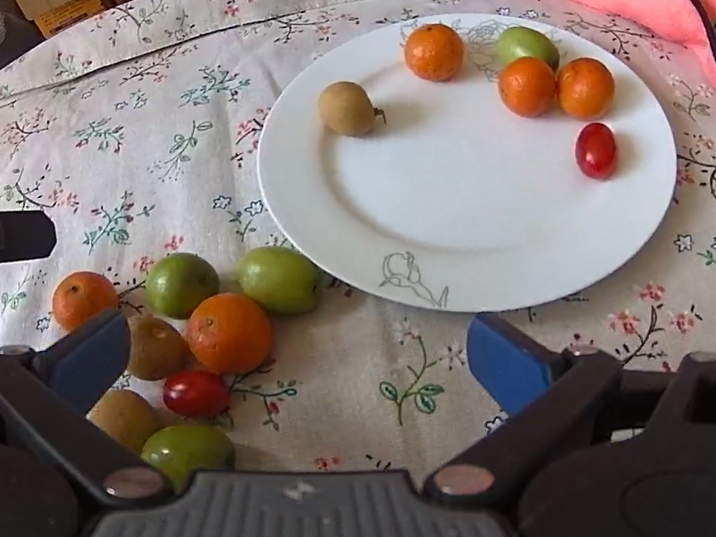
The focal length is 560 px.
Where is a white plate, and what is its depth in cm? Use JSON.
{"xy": [466, 204], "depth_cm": 24.0}
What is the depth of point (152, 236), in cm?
28.6
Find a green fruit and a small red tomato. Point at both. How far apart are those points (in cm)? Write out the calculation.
Green fruit: at (182, 282), depth: about 22.7 cm
Small red tomato: at (596, 153), depth: about 22.2 cm
Difference in the image plane: about 18.7 cm
Depth difference = 22.7 - 22.2 = 0.5 cm
Total distance = sqrt(difference in the image plane^2 + depth difference^2) = sqrt(18.7^2 + 0.5^2) = 18.7 cm
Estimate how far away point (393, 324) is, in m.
0.211
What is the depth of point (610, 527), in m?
0.044
